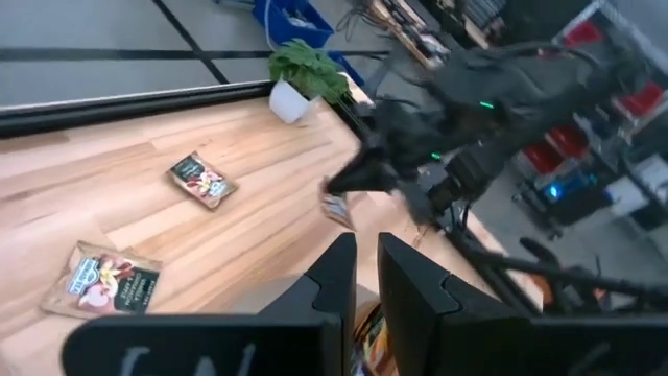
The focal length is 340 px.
1. Which direction, left or right, is a sideways-moving arm going if it passes over the tea packet at pixel x=105, y=285 before the plant?
right
2. If the camera swivels sideways, in which direction, right or left, does the tea packet at pixel x=105, y=285 get centred before it is lost?
left
3. If a radar at the camera scanned the scene, which of the plant or the tea packet at pixel x=105, y=285 would give the shorter echo delay?
the tea packet
4. If the image is revealed gradually from the bottom up, which of the tea packet at pixel x=105, y=285 or the plant appears first?
the tea packet
5. If the plant and the tea packet at pixel x=105, y=285 swapped places, would the plant end up farther from the camera than it is now?
no
